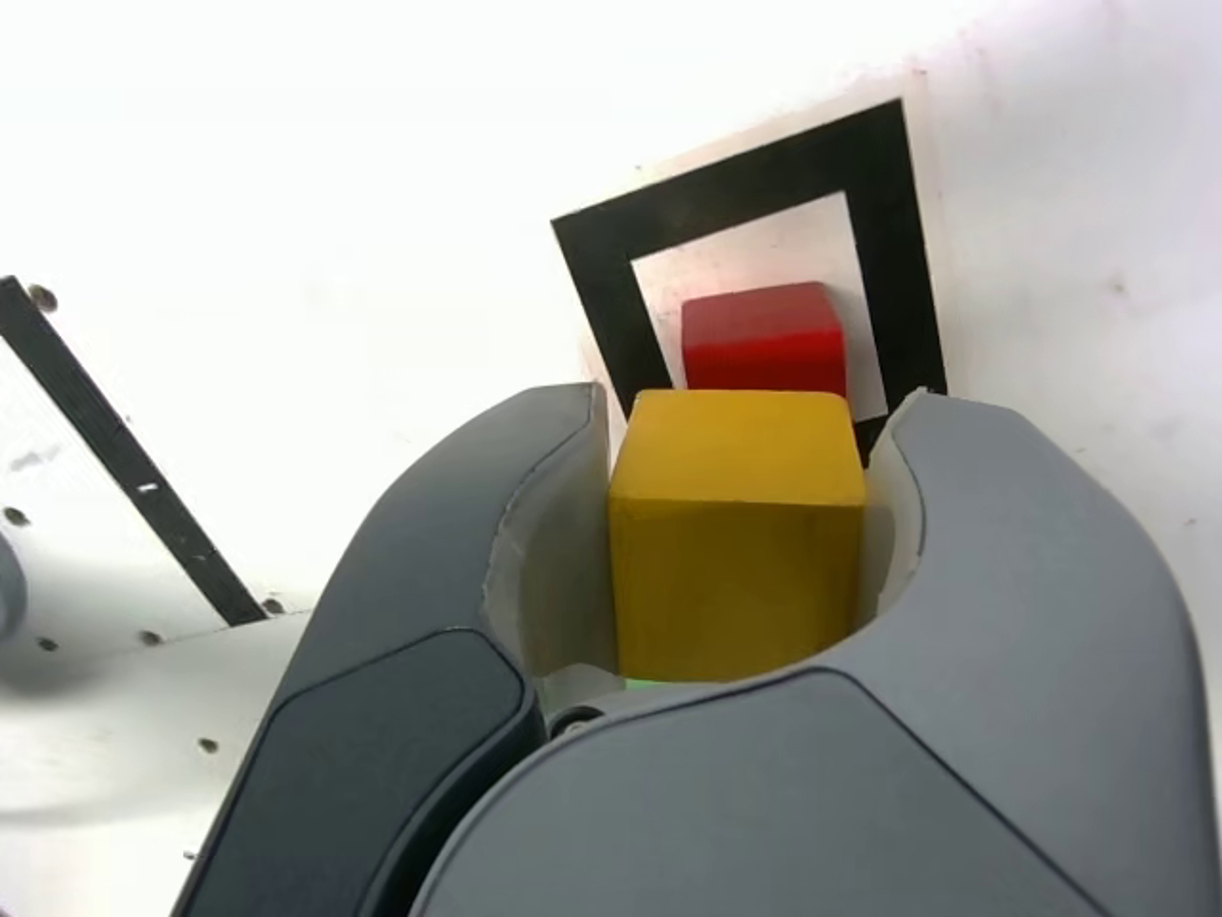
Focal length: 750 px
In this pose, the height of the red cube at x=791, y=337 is 4.3 cm.
